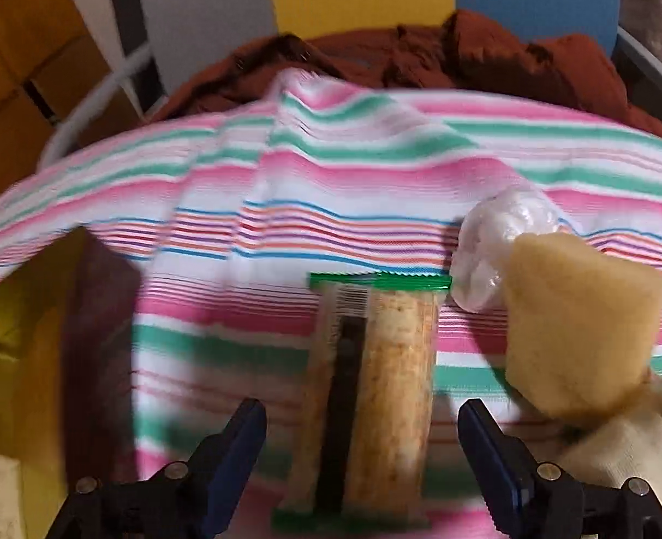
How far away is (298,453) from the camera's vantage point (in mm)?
111

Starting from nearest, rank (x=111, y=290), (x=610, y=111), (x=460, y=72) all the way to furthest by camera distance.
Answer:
(x=111, y=290), (x=610, y=111), (x=460, y=72)

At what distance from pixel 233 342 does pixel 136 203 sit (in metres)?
0.164

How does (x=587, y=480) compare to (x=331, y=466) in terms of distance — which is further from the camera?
(x=331, y=466)

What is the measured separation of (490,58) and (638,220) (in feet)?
0.823

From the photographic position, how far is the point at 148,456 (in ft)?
0.425

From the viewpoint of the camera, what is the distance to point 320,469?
0.105m

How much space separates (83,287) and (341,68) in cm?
46.5

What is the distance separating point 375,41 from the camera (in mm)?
515

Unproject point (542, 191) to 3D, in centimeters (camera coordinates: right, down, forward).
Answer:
(12.0, -4.9, 16.4)

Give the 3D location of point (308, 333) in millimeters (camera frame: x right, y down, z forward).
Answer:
(-10, 28, 149)

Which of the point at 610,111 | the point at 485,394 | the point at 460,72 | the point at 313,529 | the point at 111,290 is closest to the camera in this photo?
the point at 313,529

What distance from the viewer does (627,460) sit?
5.6 cm

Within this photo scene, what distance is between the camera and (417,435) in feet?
0.355

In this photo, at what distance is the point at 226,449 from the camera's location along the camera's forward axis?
77 millimetres

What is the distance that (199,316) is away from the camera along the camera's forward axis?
163 millimetres

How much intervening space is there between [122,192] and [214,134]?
9.4cm

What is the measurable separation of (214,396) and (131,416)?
5.3 centimetres

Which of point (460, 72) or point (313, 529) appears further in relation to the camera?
point (460, 72)

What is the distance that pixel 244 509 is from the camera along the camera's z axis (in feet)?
0.370

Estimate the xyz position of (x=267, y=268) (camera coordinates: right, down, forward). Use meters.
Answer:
(-0.032, -0.001, 0.166)

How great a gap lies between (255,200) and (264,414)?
0.121 m

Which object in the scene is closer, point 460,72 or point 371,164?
point 371,164
